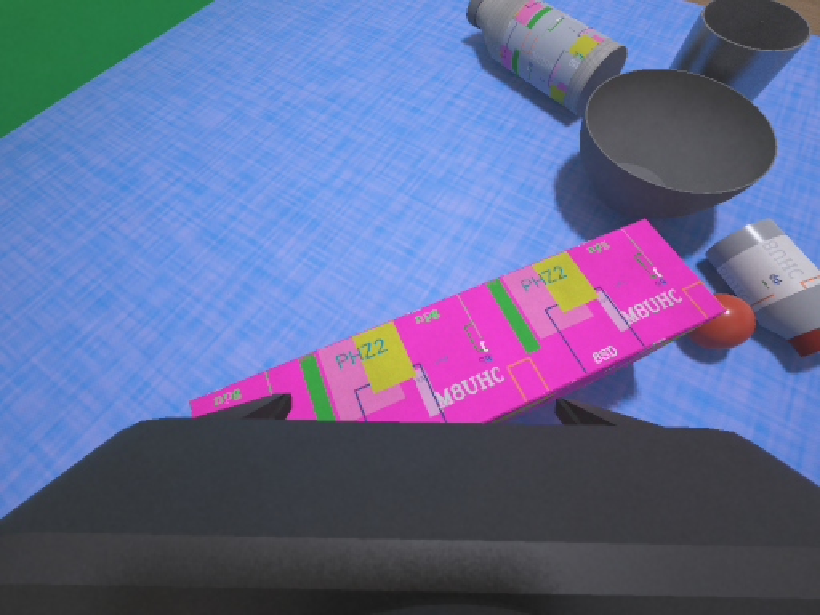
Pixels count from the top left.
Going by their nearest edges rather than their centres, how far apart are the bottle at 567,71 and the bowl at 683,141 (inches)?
~1.3 inches
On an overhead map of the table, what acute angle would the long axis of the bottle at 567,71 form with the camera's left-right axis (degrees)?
~52 deg
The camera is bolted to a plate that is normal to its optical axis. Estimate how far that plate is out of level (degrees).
~25 deg
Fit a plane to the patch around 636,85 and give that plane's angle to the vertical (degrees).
~10 deg
